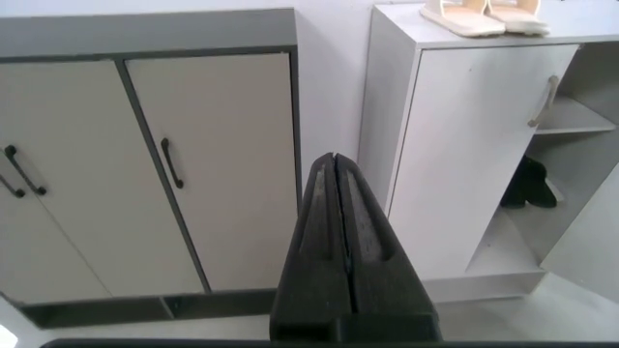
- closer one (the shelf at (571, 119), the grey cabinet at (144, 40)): grey cabinet
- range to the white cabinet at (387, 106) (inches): 22.6
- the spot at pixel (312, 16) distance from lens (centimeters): 63.8
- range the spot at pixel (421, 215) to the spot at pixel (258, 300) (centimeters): 46.7
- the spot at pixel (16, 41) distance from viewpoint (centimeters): 45.7
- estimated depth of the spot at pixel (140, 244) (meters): 0.620
